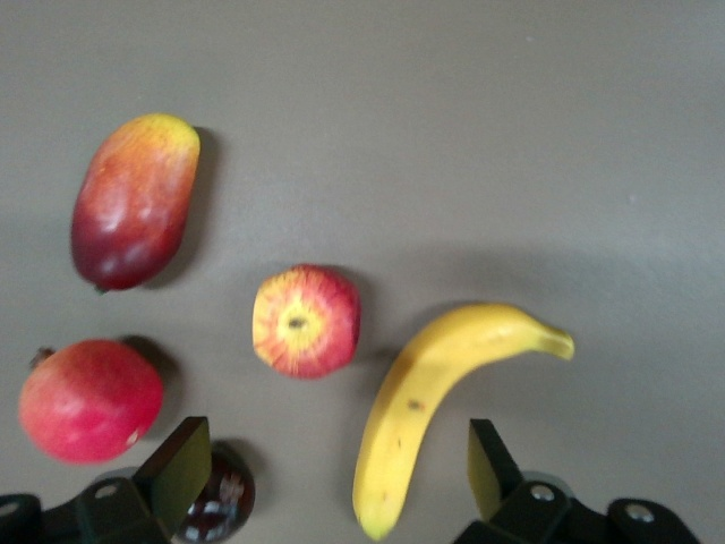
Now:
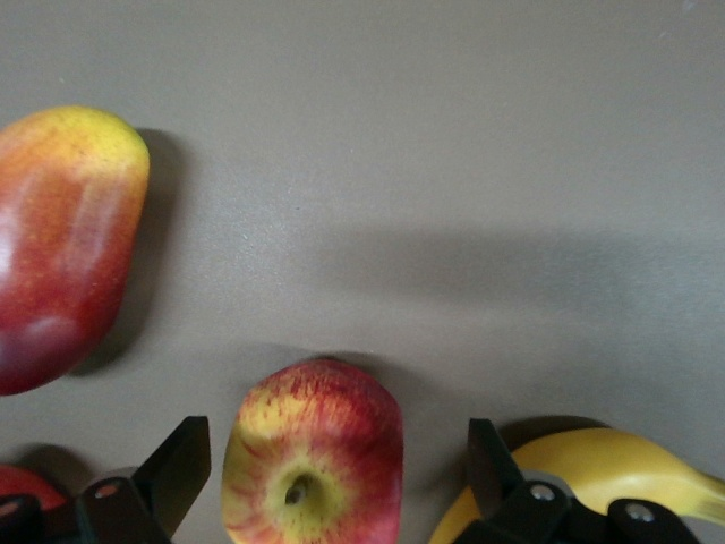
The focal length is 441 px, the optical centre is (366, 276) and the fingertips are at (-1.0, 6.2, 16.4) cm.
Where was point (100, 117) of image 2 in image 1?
[173, 119]
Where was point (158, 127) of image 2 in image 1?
[202, 125]
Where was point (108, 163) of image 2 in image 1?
[178, 146]
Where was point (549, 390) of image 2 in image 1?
[456, 284]
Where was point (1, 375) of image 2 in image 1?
[113, 277]
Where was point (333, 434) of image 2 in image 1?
[314, 288]
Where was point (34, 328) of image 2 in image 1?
[134, 247]
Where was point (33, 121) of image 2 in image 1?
[137, 123]
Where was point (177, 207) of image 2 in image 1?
[216, 176]
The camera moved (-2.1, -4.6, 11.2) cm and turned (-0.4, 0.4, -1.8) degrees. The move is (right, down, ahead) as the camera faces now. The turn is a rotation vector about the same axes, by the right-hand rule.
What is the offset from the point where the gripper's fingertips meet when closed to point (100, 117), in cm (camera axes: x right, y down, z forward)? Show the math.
Same point in image 1: (173, 119)
Lens distortion: small
With the camera's turn undone = (173, 119) rotated by (0.4, -0.4, 1.8) degrees = (174, 109)
Disparity in x = 174 - 100 = 74 px
Pixels from centre = 174 - 366 = -192 px
Depth = (focal length · move right - pixels from centre · move ahead) / disparity = (441 · (-2.1) - (-192) · 11.2) / 74 = (-926.1 - (-2150.4)) / 74 = 1224.3 / 74 = 16.5 cm
Right of the camera ≈ -10.1 cm
Down from the camera ≈ -6.0 cm
Offset = (right, down, depth) - fingertips = (-10.1, -6.0, 16.5) - (-1.0, 6.2, 16.4) = (-9.1, -12.2, 0.1) cm
If I closed now, would that point be between the fingertips? no
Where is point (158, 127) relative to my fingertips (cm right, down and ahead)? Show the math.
Same point in image 1: (202, 125)
Lens distortion: small
With the camera's turn undone = (202, 125) rotated by (0.4, -0.4, 1.8) degrees = (203, 116)
Disparity in x = 203 - 158 = 45 px
Pixels from centre = 203 - 366 = -163 px
Depth = (focal length · move right - pixels from centre · move ahead) / disparity = (441 · (-2.1) - (-163) · 11.2) / 45 = (-926.1 - (-1825.6)) / 45 = 899.5 / 45 = 20.0 cm
Right of the camera ≈ -9.6 cm
Down from the camera ≈ -6.9 cm
Offset = (right, down, depth) - fingertips = (-9.6, -6.9, 20.0) - (-1.0, 6.2, 16.4) = (-8.6, -13.1, 3.6) cm
If I closed now, would that point be between the fingertips? no
